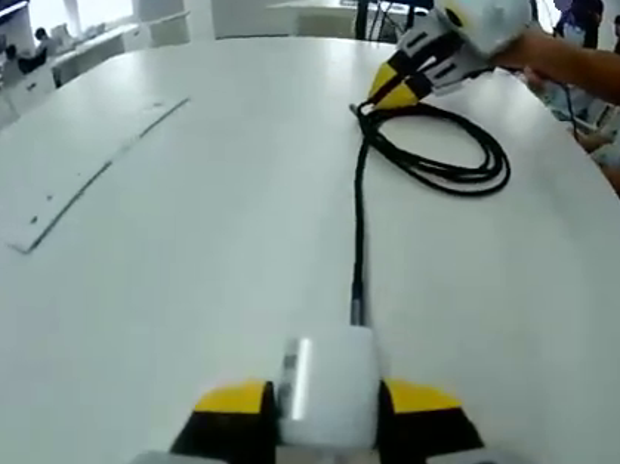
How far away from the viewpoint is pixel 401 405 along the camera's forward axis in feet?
0.273

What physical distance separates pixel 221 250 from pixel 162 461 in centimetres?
14.2

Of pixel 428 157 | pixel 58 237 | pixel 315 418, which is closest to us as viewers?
pixel 315 418

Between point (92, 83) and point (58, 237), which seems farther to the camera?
point (92, 83)

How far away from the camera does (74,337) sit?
0.139 meters

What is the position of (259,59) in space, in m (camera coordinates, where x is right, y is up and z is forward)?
(-0.094, 0.314, 0.501)

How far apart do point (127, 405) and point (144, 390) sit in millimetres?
13

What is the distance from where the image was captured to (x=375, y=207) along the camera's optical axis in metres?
0.214

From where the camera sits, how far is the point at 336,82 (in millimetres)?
399

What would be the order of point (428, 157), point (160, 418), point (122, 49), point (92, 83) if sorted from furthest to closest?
point (122, 49) > point (92, 83) > point (428, 157) > point (160, 418)

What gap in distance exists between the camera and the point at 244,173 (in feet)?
0.799

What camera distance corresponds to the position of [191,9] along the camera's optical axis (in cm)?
314.9

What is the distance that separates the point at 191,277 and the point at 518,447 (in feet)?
0.658

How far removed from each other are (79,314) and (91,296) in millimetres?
15

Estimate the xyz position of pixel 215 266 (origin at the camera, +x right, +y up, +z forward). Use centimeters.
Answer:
(-5.6, -2.0, 17.9)

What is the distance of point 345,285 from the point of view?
0.169 metres

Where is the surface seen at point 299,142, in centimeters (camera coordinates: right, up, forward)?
(-1.0, 8.2, 27.6)

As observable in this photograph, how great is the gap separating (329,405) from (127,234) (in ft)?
0.607

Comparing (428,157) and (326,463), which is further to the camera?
(428,157)

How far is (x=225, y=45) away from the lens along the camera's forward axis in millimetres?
632

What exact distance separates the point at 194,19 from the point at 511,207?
452.1cm

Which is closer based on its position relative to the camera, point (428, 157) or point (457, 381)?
point (457, 381)

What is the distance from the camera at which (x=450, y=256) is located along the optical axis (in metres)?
0.182
